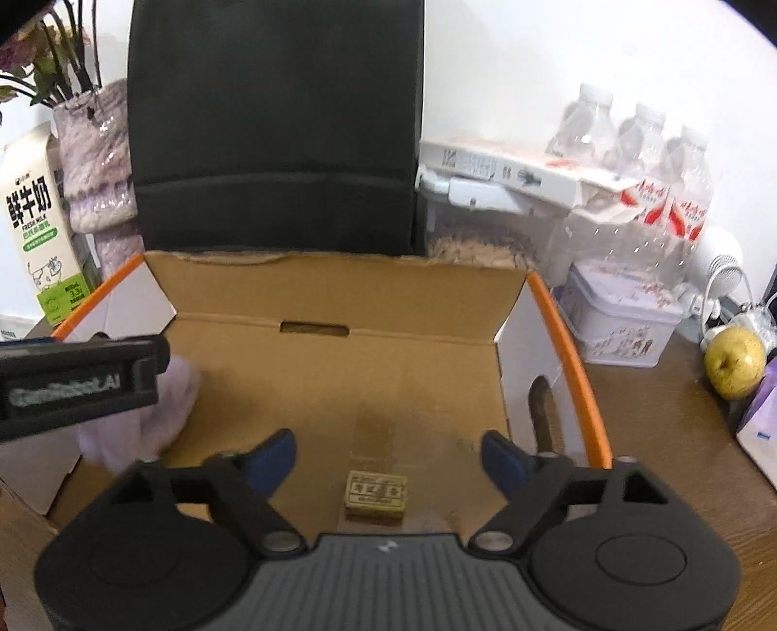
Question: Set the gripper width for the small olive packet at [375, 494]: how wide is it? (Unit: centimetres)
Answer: Around 3 cm.

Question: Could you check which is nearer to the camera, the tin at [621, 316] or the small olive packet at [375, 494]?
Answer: The small olive packet.

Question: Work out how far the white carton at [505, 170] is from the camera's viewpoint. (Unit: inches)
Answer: Around 8 in.

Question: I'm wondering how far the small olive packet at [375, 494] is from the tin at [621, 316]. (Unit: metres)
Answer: Around 0.22 m.

